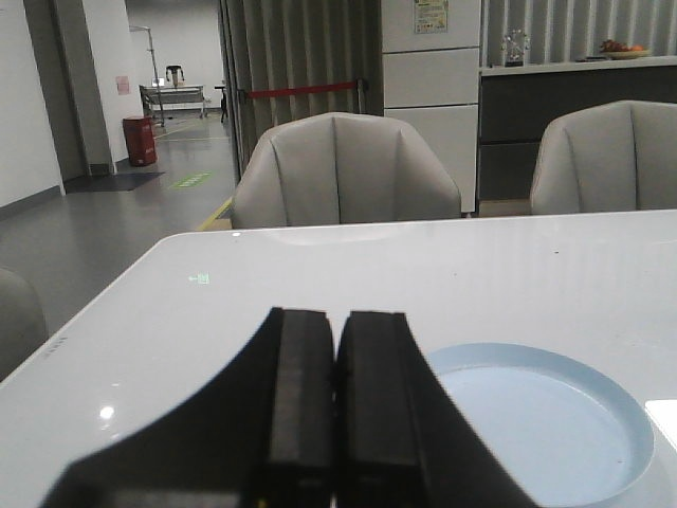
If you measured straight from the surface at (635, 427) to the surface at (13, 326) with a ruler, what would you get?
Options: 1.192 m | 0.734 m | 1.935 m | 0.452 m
0.734 m
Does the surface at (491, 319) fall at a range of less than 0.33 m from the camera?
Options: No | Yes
No
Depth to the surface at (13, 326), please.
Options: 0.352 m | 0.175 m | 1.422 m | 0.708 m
0.708 m
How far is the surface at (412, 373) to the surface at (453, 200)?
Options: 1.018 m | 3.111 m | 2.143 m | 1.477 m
1.018 m
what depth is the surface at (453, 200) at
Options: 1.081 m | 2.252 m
1.081 m
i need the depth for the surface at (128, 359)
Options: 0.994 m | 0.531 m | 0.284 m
0.531 m
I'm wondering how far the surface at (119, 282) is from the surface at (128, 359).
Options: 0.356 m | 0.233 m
0.233 m
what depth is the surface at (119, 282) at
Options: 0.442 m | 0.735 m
0.735 m
